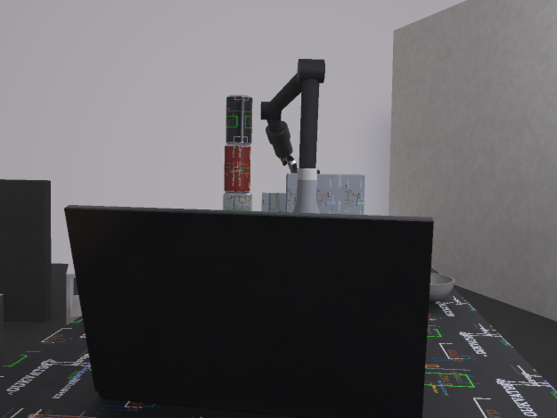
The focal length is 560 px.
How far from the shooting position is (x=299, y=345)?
1.682 feet

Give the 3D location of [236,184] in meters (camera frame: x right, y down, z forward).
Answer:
(-0.104, -0.060, 1.397)

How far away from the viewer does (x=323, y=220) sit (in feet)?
1.524

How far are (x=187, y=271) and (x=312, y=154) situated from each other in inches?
37.03

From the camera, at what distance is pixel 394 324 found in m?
0.488

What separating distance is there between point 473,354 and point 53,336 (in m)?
0.556

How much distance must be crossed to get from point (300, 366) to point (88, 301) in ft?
0.685

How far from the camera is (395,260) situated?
0.466 meters

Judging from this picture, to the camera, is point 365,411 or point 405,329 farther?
point 365,411

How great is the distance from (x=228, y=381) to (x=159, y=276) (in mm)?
123

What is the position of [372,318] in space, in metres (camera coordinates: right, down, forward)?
(0.082, 0.095, 0.489)

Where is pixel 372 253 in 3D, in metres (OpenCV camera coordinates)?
(0.078, 0.037, 0.467)

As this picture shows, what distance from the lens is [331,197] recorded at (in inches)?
45.19

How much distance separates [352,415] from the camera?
531 mm

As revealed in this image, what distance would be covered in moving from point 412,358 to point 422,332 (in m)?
0.028

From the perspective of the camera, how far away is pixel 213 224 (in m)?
0.484

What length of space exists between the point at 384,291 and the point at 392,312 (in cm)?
2.1

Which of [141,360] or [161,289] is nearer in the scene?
[161,289]

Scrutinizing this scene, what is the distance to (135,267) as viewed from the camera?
515 mm

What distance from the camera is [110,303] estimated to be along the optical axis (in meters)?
0.534
